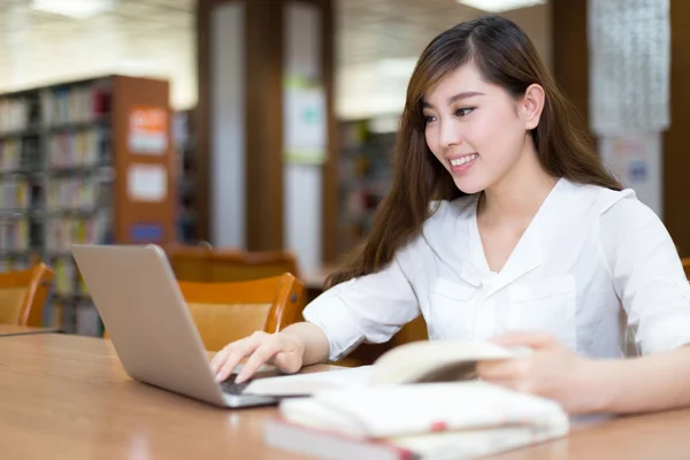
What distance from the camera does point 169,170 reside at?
6.33 metres

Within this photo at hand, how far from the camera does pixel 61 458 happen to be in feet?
2.95

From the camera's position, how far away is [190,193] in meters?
9.45

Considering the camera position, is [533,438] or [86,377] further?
[86,377]

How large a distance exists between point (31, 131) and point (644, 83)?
15.9 ft

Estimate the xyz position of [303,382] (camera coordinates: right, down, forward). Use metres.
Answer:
(-0.06, 0.21, 1.20)

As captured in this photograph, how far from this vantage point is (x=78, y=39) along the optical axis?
1020 centimetres

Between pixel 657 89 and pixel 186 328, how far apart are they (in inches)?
148

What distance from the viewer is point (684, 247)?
4.14 m

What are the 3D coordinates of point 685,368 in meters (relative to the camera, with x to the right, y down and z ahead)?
(0.45, 0.18, 1.11)

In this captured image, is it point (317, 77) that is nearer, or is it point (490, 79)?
point (490, 79)

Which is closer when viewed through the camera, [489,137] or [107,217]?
[489,137]

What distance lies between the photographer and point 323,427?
833 millimetres

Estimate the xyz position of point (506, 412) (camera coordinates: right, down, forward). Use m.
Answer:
(0.16, 0.18, 0.85)

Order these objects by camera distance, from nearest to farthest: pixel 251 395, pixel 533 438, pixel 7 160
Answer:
pixel 533 438 < pixel 251 395 < pixel 7 160

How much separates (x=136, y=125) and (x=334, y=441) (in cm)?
560

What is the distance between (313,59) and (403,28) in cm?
273

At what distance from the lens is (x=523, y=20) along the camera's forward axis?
530 centimetres

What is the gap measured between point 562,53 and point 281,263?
193cm

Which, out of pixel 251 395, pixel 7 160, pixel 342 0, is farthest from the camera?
pixel 342 0

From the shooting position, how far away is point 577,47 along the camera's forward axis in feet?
14.9

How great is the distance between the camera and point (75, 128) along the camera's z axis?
21.3ft

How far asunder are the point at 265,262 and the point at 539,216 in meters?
2.59
